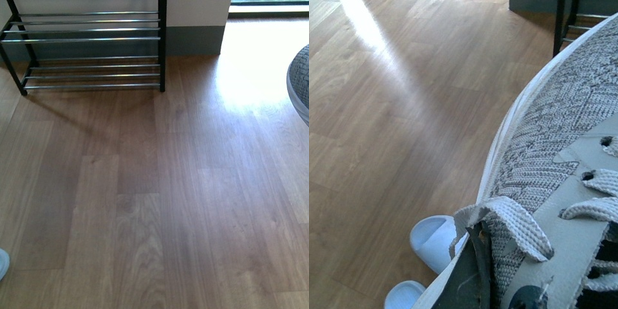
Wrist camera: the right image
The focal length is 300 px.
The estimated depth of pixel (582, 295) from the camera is 7.7 cm.
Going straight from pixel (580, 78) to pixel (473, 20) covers 100.0 cm.
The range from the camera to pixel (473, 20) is 102.7 cm.
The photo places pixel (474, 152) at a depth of 69.1 cm.
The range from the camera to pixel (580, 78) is 12.2 cm.
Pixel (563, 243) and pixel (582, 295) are 1.9 cm apart.
